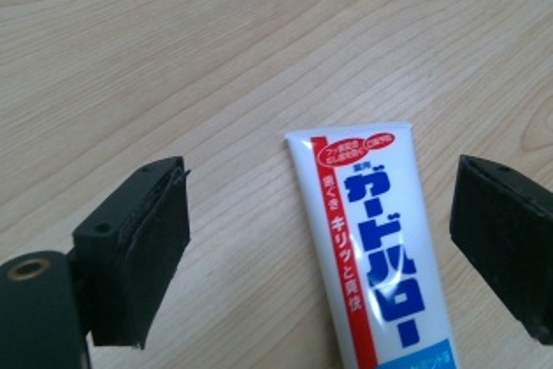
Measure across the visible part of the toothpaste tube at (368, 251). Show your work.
Real size ≈ 4.6 cm
Edges: (320, 261), (428, 239)
Size in pixels = √((428 - 320)² + (261 - 239)²) = 110 px
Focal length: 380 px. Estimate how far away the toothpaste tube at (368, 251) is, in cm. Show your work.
Depth = focal length · real size / size in pixels = 380 · 4.6 / 110 = 15.9 cm
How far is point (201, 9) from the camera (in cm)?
20.9
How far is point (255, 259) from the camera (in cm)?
17.0
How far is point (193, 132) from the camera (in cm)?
18.7
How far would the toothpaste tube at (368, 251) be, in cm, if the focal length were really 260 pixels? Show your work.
Depth = focal length · real size / size in pixels = 260 · 4.6 / 110 = 10.9 cm
